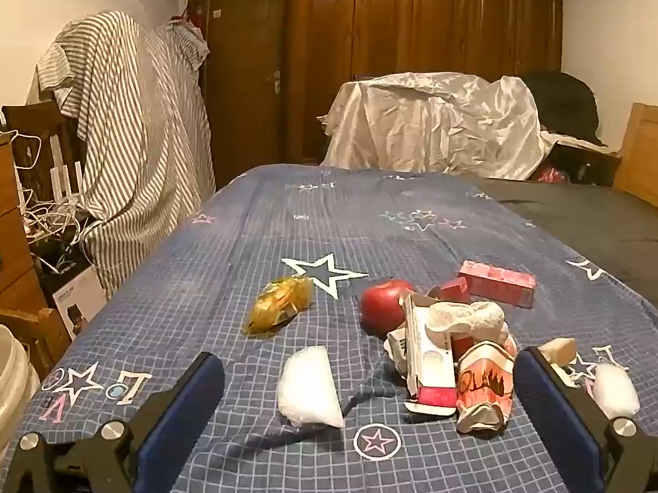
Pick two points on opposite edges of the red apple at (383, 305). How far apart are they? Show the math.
Physical size ≈ 7.6 cm
Endpoints: (373, 333), (393, 278)
Apparent size = √((393 − 373)² + (333 − 278)²) = 59 px
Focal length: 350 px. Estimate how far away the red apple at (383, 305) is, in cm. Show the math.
Distance = focal length × physical size ÷ apparent size = 350 × 7.6 ÷ 59 = 45.1 cm
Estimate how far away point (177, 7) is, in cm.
203.0
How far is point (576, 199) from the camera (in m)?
1.283
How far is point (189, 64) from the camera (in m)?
1.976
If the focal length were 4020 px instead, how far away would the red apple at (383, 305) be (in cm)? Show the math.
Distance = focal length × physical size ÷ apparent size = 4020 × 7.6 ÷ 59 = 517.8 cm
